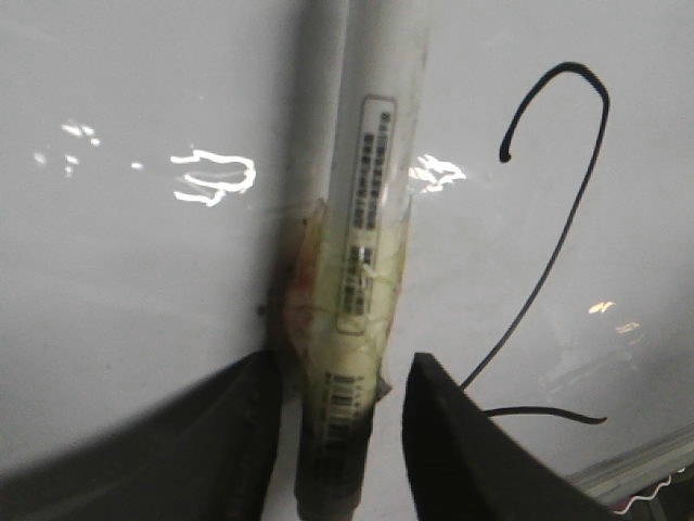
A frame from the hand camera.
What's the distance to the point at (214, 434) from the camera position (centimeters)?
7.9 cm
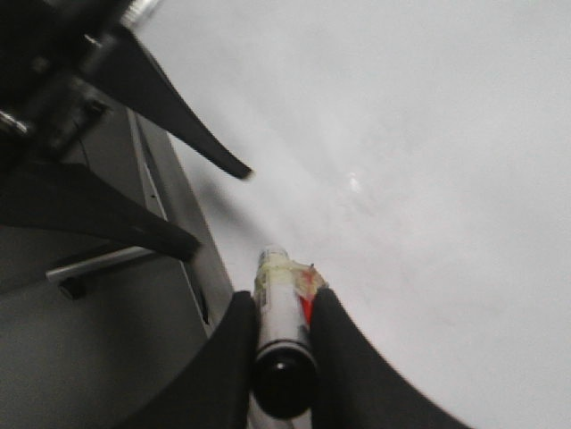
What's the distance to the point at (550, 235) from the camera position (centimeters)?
17.5 cm
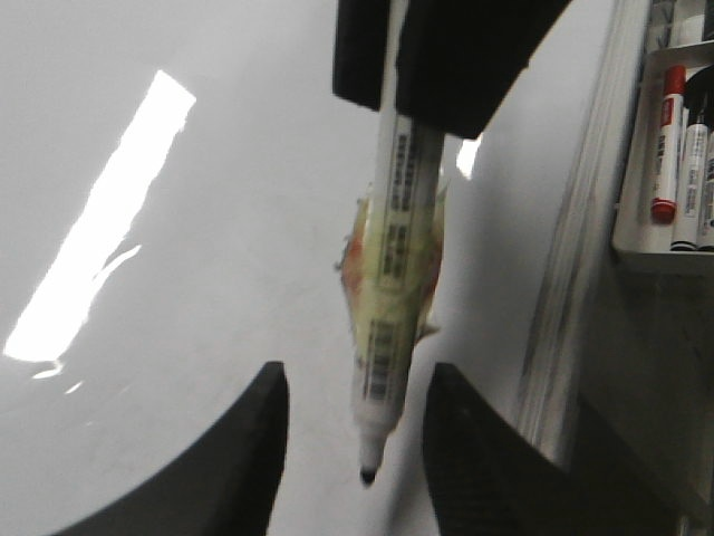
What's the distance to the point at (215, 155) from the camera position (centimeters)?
22.2 cm
